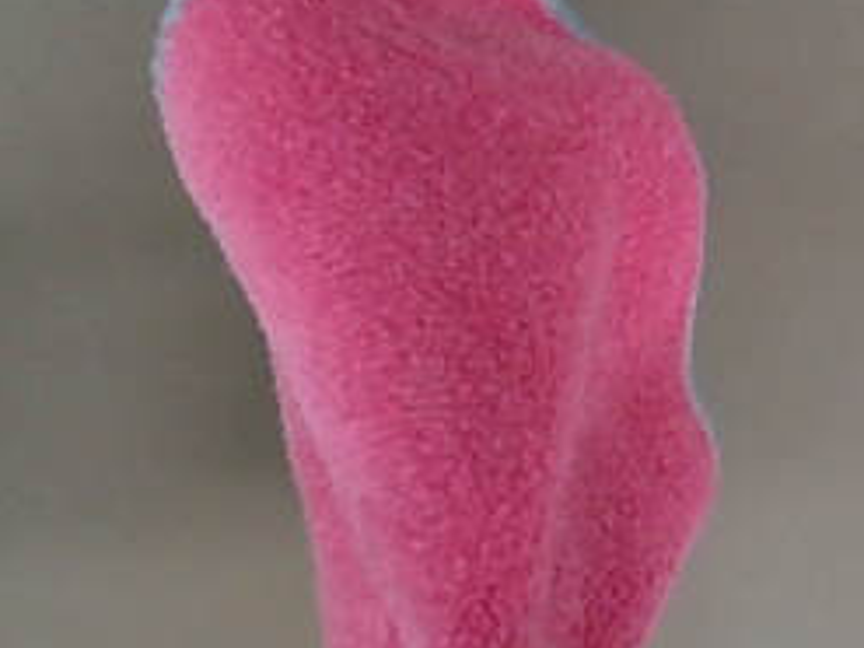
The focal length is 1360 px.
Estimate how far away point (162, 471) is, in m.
0.481
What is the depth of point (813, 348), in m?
0.484
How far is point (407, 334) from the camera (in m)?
0.158
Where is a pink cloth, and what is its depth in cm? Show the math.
Pixel: (452, 194)
Edges: (278, 375), (693, 290)
Span in pixels = sqrt((693 - 278)^2 + (375 - 290)^2) = 424 px
Physical span ≈ 5.7 cm
Depth = focal length * physical span / span in pixels = 1360 * 5.7 / 424 = 18.3 cm
